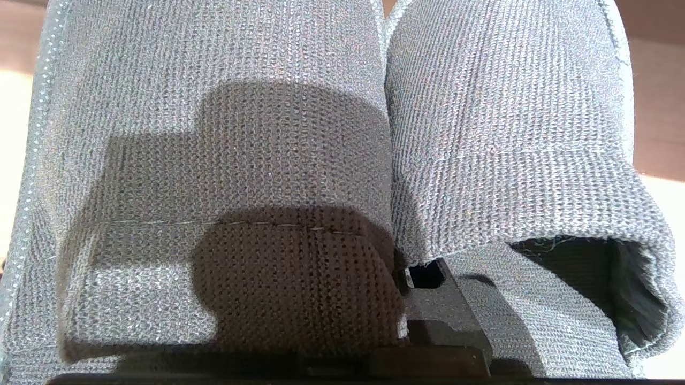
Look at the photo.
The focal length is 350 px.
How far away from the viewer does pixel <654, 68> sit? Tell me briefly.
647 millimeters from the camera.
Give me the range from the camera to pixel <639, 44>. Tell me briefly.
Approximately 649 millimeters.
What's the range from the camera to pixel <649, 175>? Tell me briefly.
I'd estimate 634 millimeters.
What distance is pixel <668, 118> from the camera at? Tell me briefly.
Estimated at 643 millimeters.
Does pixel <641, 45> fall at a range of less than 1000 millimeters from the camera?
Yes.
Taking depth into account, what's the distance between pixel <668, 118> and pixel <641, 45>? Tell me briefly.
Roughly 149 millimeters.
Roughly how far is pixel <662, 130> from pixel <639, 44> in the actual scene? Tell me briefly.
Close to 170 millimeters.
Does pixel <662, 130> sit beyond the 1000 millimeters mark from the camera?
No.
